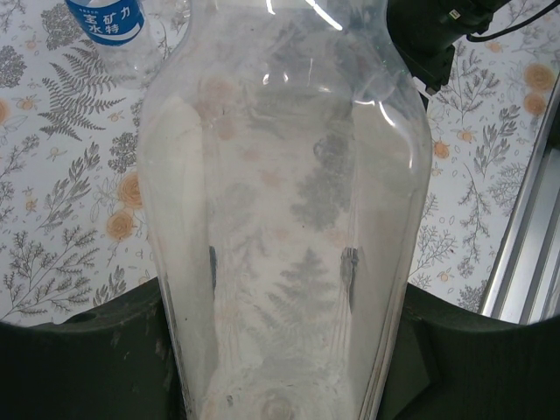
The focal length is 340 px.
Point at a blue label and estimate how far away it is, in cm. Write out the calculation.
Position in the image: (115, 24)
Edges: (78, 22), (143, 22)
Apparent size = 143 - 78 = 65 px
True size ≈ 5.7 cm
Distance = focal length · true size / apparent size = 340 · 5.7 / 65 = 29.8 cm
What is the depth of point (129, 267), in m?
0.348
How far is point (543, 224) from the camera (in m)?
0.383
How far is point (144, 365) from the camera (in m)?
0.073
